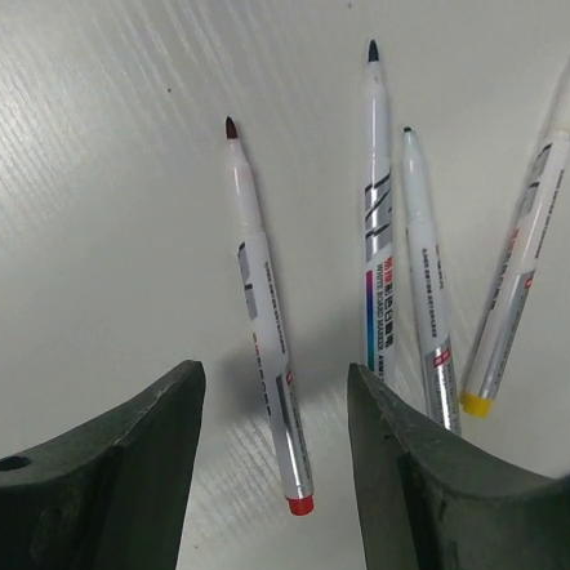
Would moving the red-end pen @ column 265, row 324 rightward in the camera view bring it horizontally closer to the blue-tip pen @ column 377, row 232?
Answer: yes
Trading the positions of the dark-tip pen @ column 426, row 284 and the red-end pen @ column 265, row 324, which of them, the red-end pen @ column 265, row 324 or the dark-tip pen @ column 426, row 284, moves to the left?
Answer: the dark-tip pen
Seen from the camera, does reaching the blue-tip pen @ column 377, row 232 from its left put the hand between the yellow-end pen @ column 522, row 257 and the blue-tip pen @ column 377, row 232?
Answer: no
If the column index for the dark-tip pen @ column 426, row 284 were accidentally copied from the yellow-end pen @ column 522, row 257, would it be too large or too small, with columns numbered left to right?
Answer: too large
